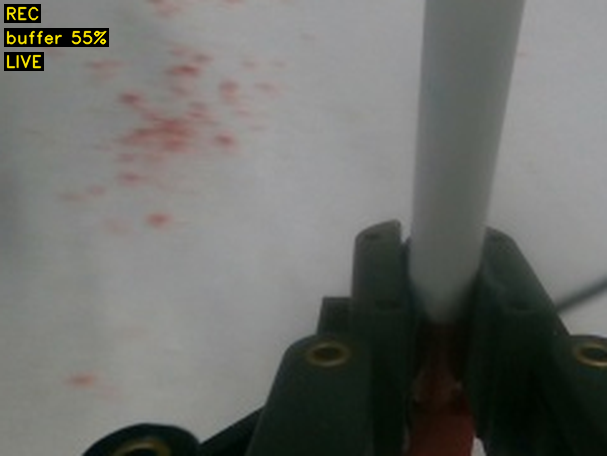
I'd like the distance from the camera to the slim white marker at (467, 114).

6.7 centimetres

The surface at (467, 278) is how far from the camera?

8.4 centimetres

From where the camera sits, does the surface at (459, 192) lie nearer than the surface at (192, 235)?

yes

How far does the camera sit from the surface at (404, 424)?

7.6 centimetres

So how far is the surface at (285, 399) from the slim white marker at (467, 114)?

4.1 centimetres

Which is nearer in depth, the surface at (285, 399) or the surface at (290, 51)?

the surface at (285, 399)

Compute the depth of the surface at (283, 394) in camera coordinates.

6.4 centimetres

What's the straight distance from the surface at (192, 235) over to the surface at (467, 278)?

8.6 centimetres

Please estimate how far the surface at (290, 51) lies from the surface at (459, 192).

13.3 centimetres

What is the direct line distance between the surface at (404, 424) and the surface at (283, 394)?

2.2 centimetres

